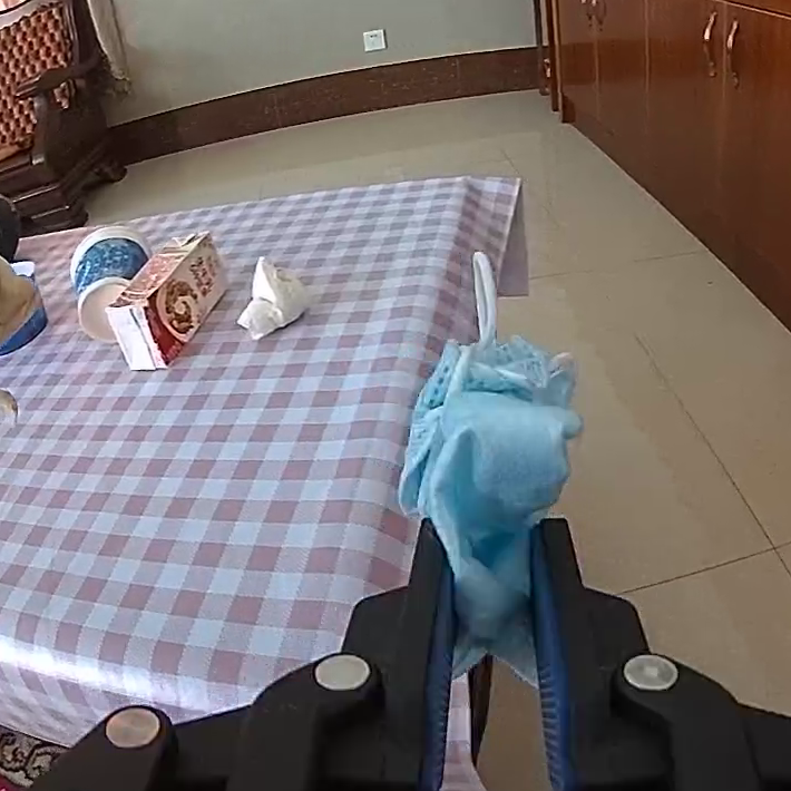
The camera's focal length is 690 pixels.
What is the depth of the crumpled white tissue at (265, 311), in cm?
46.3
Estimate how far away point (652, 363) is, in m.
1.14
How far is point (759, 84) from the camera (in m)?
1.06
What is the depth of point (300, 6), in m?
2.39
